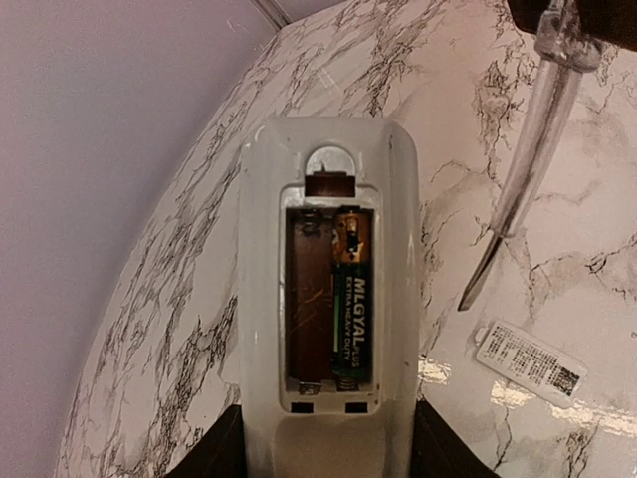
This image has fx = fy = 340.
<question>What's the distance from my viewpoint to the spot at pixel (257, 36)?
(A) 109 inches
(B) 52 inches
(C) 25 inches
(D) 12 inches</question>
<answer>C</answer>
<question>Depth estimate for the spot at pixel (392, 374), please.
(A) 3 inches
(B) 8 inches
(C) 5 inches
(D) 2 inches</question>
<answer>A</answer>
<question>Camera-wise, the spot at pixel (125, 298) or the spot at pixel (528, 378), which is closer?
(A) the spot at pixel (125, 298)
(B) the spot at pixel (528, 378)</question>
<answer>B</answer>
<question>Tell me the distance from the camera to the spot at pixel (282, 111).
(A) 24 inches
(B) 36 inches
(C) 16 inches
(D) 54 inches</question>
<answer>C</answer>
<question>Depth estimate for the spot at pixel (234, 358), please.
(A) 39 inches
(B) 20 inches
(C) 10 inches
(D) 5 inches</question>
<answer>C</answer>
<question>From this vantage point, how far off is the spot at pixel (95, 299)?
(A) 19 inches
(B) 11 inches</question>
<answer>A</answer>
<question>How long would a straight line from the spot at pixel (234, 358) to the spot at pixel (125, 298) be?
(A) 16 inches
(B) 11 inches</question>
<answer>B</answer>
